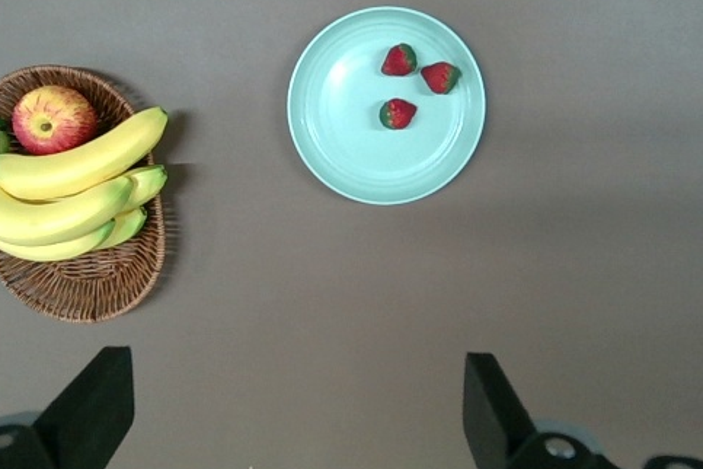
Q: Along a one-metre shelf, which could you line up fewer of, end to end: the pale mint-green plate @ 370,163 or the red-yellow apple? Return JSON.
A: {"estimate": "the pale mint-green plate"}
Q: After turning the image a quarter turn clockwise, would the red-yellow apple sit below or above the red strawberry @ 396,112? Return JSON.
A: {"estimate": "above"}
Q: If you rotated the image a full 360 degrees, which side of the red-yellow apple would the red strawberry @ 396,112 be on, left or right? Return JSON.
A: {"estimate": "right"}
Q: If this photo were rotated 180 degrees, would the brown wicker basket @ 92,287 end up left of centre? Return JSON.
A: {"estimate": "no"}
